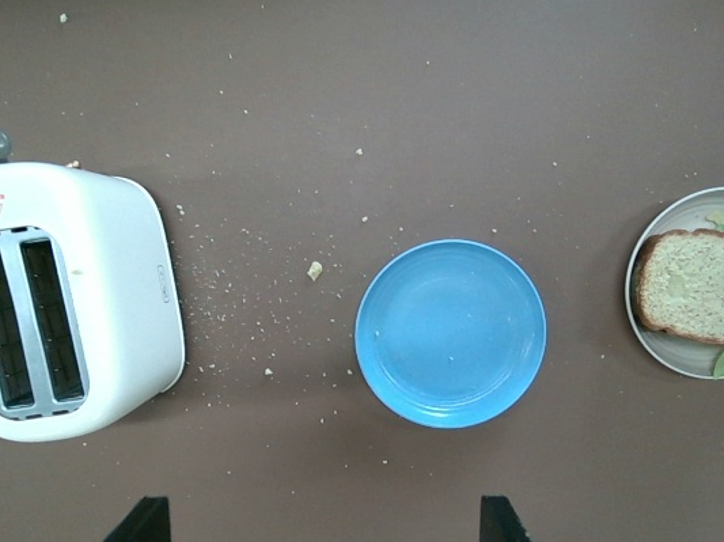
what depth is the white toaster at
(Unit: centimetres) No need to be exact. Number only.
43
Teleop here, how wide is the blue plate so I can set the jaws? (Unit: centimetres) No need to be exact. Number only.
20
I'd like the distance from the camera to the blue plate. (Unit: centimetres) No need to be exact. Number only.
56
